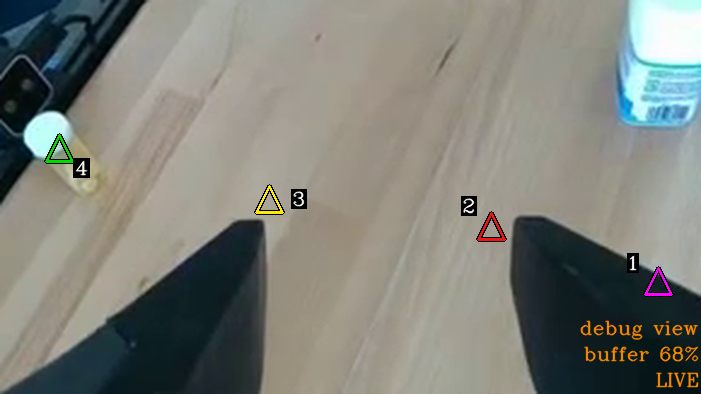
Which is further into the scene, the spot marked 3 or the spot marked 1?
The spot marked 3.
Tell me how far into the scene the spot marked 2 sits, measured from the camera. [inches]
16in.
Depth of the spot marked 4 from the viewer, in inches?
18in.
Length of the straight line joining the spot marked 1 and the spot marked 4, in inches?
17in.
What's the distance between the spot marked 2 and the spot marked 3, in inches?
6in.
